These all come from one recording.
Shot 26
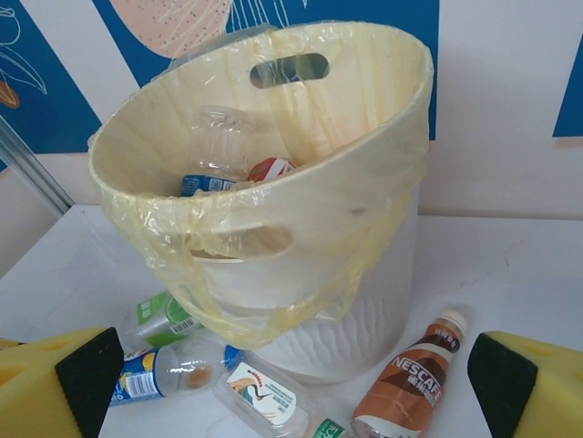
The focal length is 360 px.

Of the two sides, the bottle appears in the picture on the right.
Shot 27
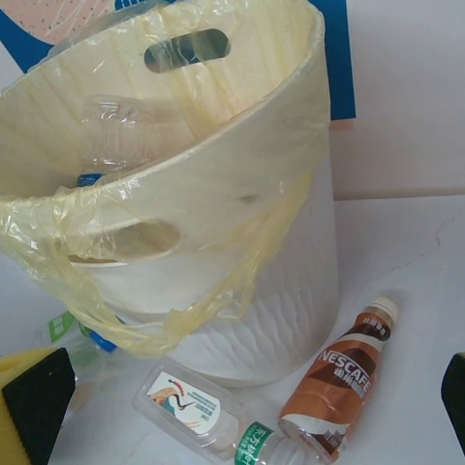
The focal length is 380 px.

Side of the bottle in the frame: right.
